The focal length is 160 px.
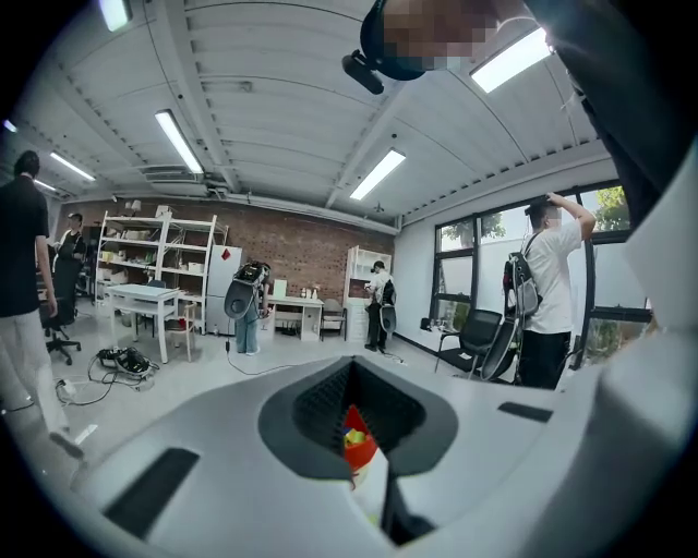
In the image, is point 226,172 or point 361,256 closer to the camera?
point 226,172

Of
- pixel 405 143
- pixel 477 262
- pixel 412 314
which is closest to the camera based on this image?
pixel 405 143

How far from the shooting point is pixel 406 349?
2797 millimetres

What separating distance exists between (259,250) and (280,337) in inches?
66.87

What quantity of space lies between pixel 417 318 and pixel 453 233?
5.955 feet

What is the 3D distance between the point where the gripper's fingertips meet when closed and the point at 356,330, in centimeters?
305.8

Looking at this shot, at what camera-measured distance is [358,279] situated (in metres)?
3.538

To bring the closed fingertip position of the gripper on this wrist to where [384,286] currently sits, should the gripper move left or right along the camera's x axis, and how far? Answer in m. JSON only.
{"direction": "right", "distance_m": 0.550}

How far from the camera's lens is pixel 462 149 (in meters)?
1.438

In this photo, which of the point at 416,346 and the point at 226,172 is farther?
the point at 416,346

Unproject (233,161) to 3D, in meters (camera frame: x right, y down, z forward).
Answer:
(-1.839, -1.830, 1.951)

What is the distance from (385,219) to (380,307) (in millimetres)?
2392

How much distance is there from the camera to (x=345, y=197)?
10.253 feet

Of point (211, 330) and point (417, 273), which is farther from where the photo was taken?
point (417, 273)

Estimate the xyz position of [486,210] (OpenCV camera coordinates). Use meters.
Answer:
(2.181, -1.069, 2.082)

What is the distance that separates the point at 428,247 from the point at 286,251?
2.869 meters

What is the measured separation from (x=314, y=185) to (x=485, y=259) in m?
3.185

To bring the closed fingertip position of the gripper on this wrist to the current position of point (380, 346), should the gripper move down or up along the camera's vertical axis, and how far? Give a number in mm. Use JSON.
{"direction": "down", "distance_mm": 1147}

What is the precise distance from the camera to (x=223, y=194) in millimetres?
2388

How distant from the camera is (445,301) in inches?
108.71

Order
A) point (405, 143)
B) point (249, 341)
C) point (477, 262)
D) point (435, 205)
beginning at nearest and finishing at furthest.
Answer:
point (405, 143)
point (249, 341)
point (477, 262)
point (435, 205)

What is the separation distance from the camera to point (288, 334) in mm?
2931

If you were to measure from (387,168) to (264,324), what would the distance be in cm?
289.0

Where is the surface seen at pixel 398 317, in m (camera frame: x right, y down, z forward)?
(1.113, 0.936, 3.672)

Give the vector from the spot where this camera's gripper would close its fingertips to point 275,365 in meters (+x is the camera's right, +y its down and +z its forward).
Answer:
(-0.922, 1.023, 1.650)

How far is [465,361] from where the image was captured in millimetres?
1367

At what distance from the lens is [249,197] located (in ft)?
8.211
